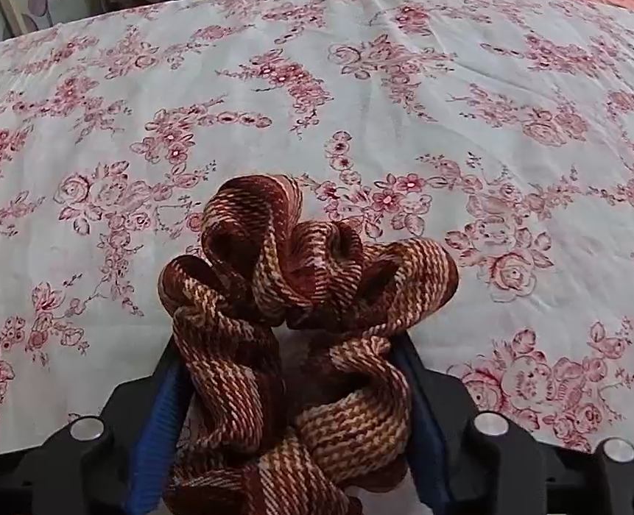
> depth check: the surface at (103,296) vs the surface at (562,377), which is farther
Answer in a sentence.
Comparing how far the surface at (103,296) and the surface at (562,377) are from the camera, the farther is the surface at (103,296).
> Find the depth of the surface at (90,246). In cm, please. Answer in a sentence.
Judging by eye, the surface at (90,246) is 15.2cm from the camera.
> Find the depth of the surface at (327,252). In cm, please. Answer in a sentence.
Judging by eye, the surface at (327,252) is 11.5cm from the camera.
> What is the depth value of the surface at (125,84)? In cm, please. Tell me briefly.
The surface at (125,84) is at a depth of 21.6cm.
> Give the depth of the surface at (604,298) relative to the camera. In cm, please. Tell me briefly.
The depth of the surface at (604,298) is 13.4cm.
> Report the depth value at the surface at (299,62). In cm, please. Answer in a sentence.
The range from the camera to the surface at (299,62) is 21.7cm.
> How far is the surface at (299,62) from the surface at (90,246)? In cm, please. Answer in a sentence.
The segment joining the surface at (299,62) and the surface at (90,246) has a length of 13.8cm.
